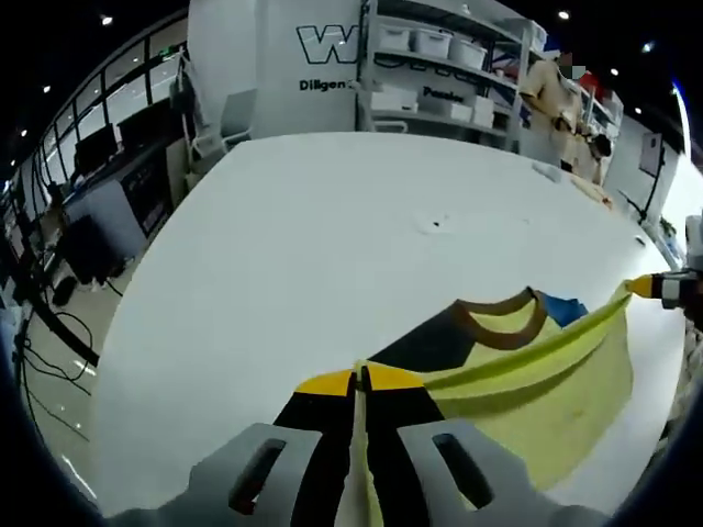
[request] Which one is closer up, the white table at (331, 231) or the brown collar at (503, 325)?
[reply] The brown collar.
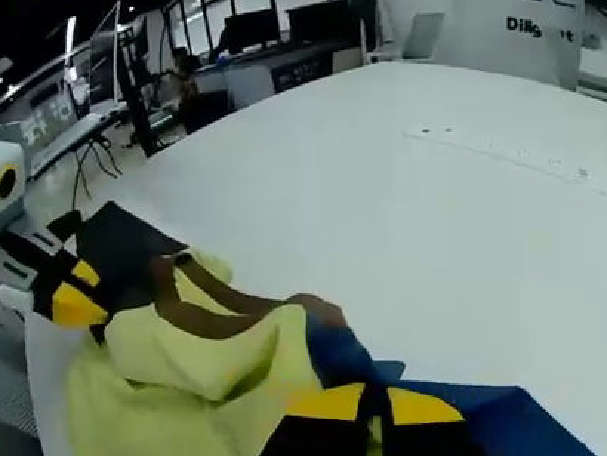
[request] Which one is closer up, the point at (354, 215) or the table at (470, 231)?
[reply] The table at (470, 231).
